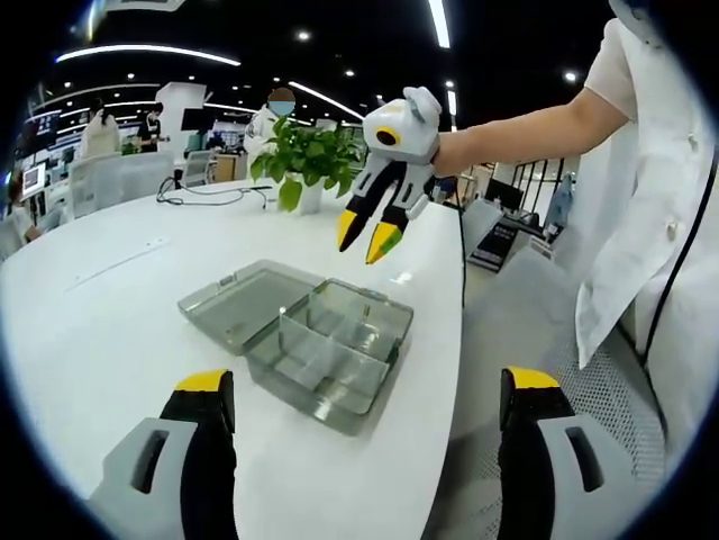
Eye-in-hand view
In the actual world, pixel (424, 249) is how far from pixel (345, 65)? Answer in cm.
437.6 centimetres
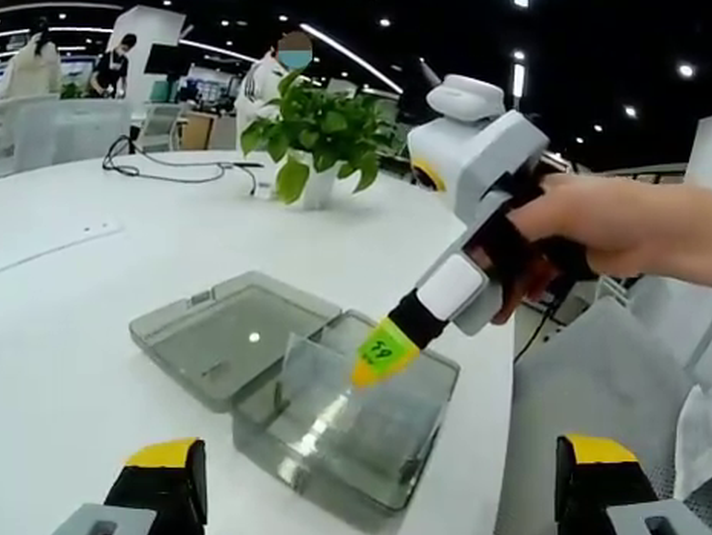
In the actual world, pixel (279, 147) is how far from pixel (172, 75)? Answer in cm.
342.2 centimetres
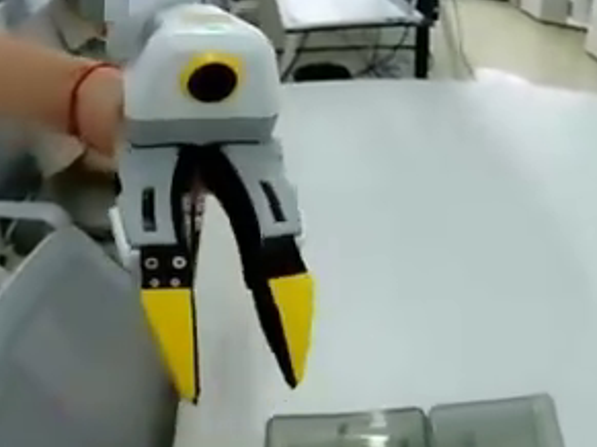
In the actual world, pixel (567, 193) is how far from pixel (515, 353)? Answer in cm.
29.0 centimetres
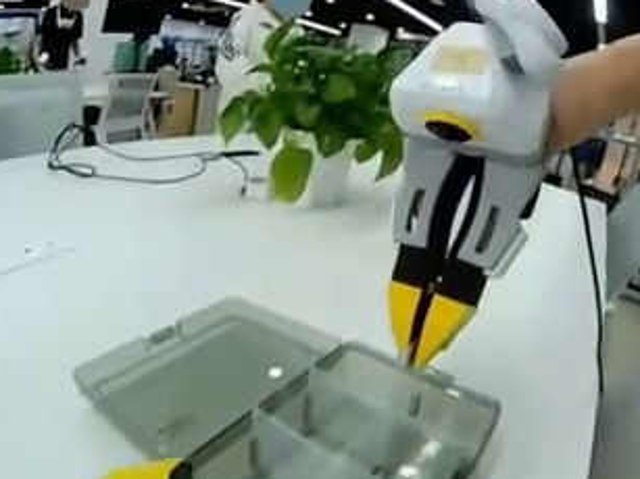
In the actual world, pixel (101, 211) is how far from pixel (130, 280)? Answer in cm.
23.8 centimetres
